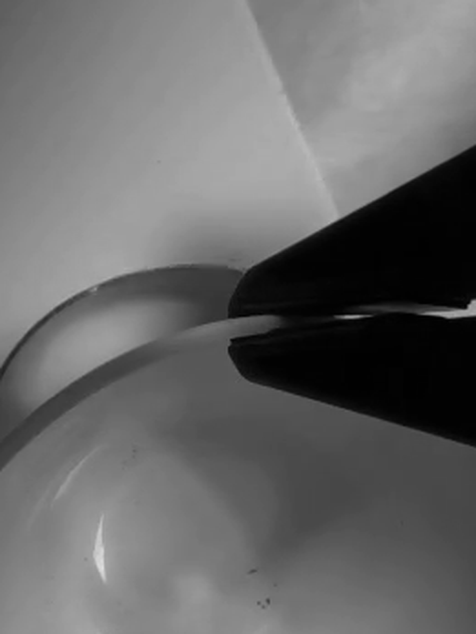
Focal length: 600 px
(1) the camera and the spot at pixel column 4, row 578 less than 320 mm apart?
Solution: Yes.
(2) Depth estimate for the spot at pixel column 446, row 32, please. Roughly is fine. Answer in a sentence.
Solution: Measured from the camera, the spot at pixel column 446, row 32 is 563 mm away.
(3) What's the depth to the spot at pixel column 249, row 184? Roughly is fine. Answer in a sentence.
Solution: The camera is separated from the spot at pixel column 249, row 184 by 203 mm.
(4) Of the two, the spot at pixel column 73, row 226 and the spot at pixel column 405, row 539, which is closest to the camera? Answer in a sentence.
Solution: The nearer to the camera, of the spot at pixel column 73, row 226 and the spot at pixel column 405, row 539, is the spot at pixel column 405, row 539.
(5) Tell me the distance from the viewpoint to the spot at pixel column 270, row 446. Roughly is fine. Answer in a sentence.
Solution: The z-distance from the camera to the spot at pixel column 270, row 446 is 176 mm.
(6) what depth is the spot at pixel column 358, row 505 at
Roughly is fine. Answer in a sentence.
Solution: The spot at pixel column 358, row 505 has a depth from the camera of 181 mm.
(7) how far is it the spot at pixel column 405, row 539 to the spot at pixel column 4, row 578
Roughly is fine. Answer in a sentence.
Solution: From the spot at pixel column 405, row 539 to the spot at pixel column 4, row 578 it is 114 mm.
